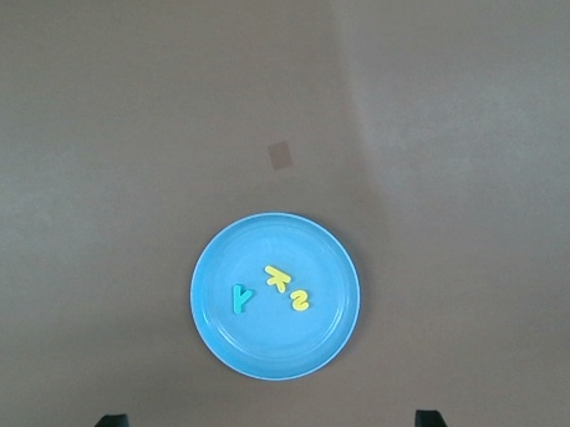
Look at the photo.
how wide is the blue plate at pixel (274, 284), more than 8.4 centimetres? (yes/no) Yes.
